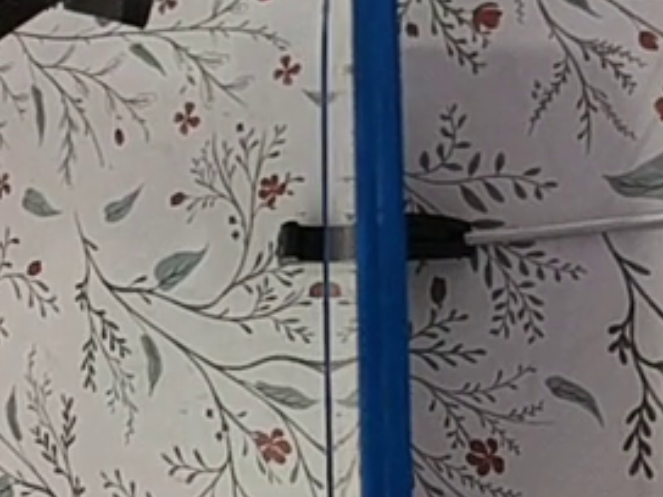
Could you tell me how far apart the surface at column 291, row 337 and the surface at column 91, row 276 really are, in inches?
Roughly 4.6 inches.
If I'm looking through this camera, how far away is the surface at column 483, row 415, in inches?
Roughly 11.3 inches.
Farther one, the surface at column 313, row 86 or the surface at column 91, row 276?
The surface at column 91, row 276.
